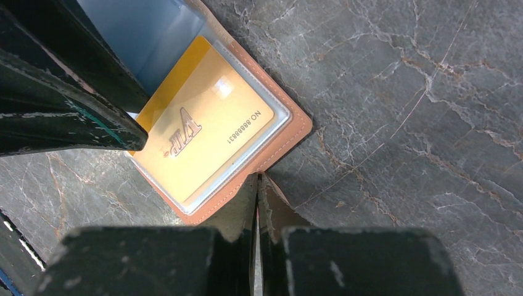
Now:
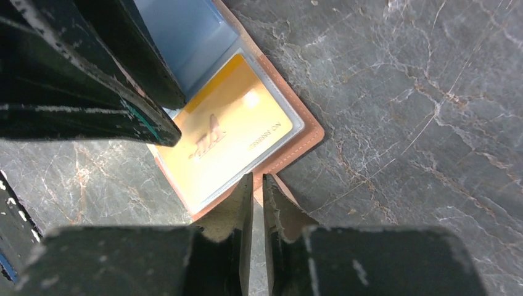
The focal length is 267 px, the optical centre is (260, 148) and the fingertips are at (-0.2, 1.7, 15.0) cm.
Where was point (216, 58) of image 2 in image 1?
[181, 49]
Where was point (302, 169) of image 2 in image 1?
[282, 162]
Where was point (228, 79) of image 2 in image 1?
[193, 67]
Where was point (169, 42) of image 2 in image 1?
[125, 38]
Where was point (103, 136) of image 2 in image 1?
[55, 146]
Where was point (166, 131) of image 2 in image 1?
[128, 133]
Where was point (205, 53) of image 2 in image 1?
[168, 45]
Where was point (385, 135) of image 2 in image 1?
[371, 118]
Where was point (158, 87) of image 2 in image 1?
[116, 88]
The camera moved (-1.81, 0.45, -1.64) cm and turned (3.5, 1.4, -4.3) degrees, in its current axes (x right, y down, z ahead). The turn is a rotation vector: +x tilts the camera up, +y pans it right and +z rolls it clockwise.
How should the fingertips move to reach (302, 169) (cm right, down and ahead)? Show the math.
Match in image 1: (282, 162)
Lens distortion: small
With the camera's turn undone = (282, 162) rotated by (-3.5, -1.4, 4.3) degrees = (274, 180)
Shift in x = 274 − 302 = -28 px
Pixels from centre = 274 − 260 = 14 px
Depth = (focal length × move right − pixels from centre × move ahead) ÷ shift = (267 × (-1.81) − 14 × (-1.64)) ÷ (-28) = (-483.27 − (-22.96)) ÷ (-28) = -460.31 ÷ (-28) = 16.4 cm
Right of the camera = (x − centre x) × depth ÷ focal length = (302 − 260) × 16.4 ÷ 267 = 2.6 cm
Down from the camera = (y − centre y) × depth ÷ focal length = (169 − 148) × 16.4 ÷ 267 = 1.3 cm
Offset = (right, down, depth) − fingertips = (2.6, 1.3, 16.4) − (-0.2, 1.7, 15.0) = (2.8, -0.4, 1.4) cm
If I closed now, would that point be between the fingertips? maybe
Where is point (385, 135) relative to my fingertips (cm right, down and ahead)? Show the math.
Match in image 1: (371, 118)
Lens distortion: small
With the camera's turn undone = (371, 118) rotated by (-3.5, -1.4, 4.3) degrees = (364, 143)
Shift in x = 364 − 385 = -21 px
Pixels from centre = 364 − 260 = 104 px
Depth = (focal length × move right − pixels from centre × move ahead) ÷ shift = (267 × (-1.81) − 104 × (-1.64)) ÷ (-21) = (-483.27 − (-170.56)) ÷ (-21) = -312.71 ÷ (-21) = 14.9 cm
Right of the camera = (x − centre x) × depth ÷ focal length = (385 − 260) × 14.9 ÷ 267 = 7.0 cm
Down from the camera = (y − centre y) × depth ÷ focal length = (135 − 148) × 14.9 ÷ 267 = -0.7 cm
Offset = (right, down, depth) − fingertips = (7.0, -0.7, 14.9) − (-0.2, 1.7, 15.0) = (7.2, -2.4, -0.1) cm
If I closed now, would that point be between the fingertips? no
